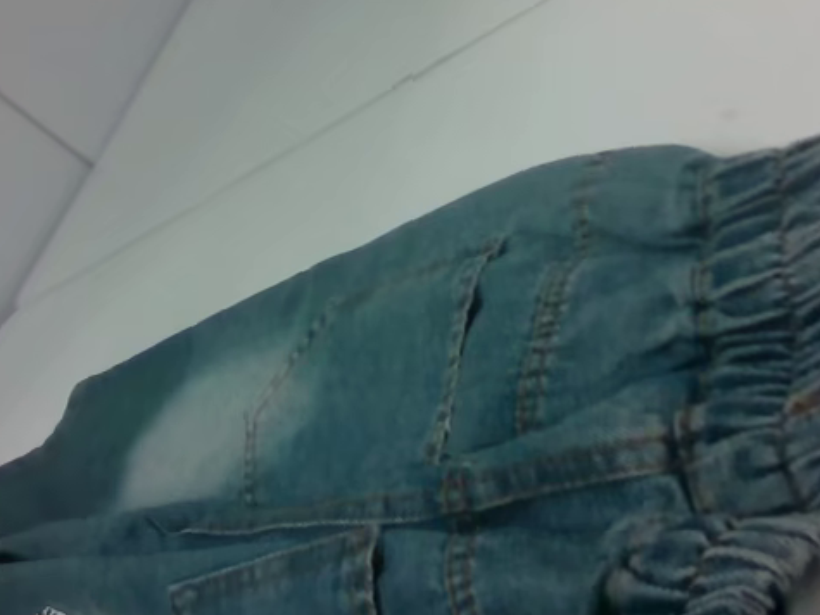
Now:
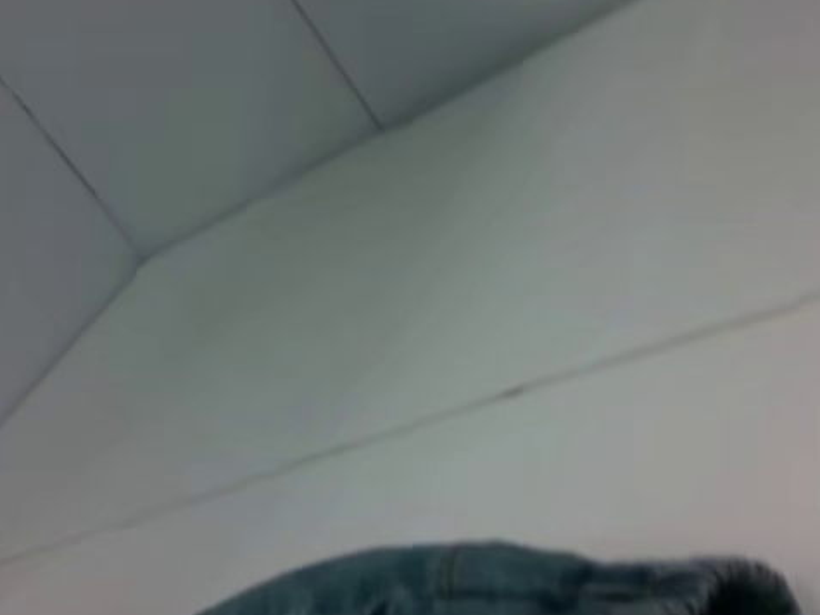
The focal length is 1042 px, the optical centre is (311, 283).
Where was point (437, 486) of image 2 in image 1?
[541, 68]
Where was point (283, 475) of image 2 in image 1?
[387, 100]
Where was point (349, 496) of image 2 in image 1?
[454, 101]
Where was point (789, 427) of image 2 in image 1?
out of view
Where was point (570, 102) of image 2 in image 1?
out of view
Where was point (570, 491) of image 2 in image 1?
[679, 35]
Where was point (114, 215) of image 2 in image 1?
out of view
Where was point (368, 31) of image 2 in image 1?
out of view
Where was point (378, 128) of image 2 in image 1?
out of view
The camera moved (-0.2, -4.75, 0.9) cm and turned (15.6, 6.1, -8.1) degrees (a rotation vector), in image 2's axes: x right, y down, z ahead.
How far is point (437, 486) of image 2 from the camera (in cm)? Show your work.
In image 1: (541, 68)
Lens distortion: small
With the camera's turn undone = (541, 68) rotated by (-15.6, -6.1, 8.1) degrees = (431, 381)
Parallax in y = 381 − 486 = -105 px
Pixels from centre = 381 − 283 = 98 px
Depth = (focal length × move down − pixels from centre × move ahead) ÷ parallax = (1042 × (-4.75) − 98 × 0.9) ÷ (-105) = (-4949.5 − 88.2) ÷ (-105) = -5037.7 ÷ (-105) = 48.0 cm
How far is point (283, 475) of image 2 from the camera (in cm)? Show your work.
In image 1: (387, 100)
Lens distortion: small
With the camera's turn undone = (387, 100) rotated by (-15.6, -6.1, 8.1) degrees = (280, 390)
Parallax in y = 390 − 475 = -85 px
Pixels from centre = 390 − 283 = 107 px
Depth = (focal length × move down − pixels from centre × move ahead) ÷ parallax = (1042 × (-4.75) − 107 × 0.9) ÷ (-85) = (-4949.5 − 96.3) ÷ (-85) = -5045.8 ÷ (-85) = 59.4 cm
